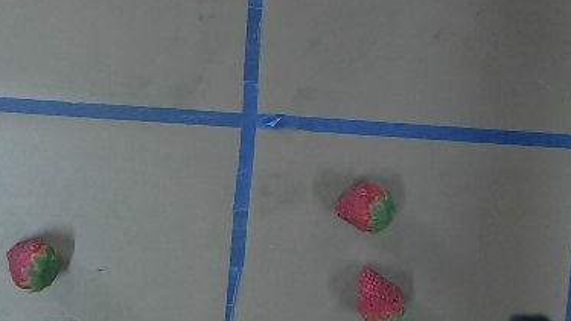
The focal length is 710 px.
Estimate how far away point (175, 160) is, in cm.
48.0
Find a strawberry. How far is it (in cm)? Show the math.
Position in the image: (366, 207)
Opposite edges: (345, 192), (390, 221)
Size in the image = sqrt((390 - 345)^2 + (221 - 192)^2) = 54 px
Physical size: about 3.5 cm
Depth = focal length * physical size / size in the image = 710 * 3.5 / 54 = 46.0 cm
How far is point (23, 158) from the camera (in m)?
0.477
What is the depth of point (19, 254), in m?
0.459
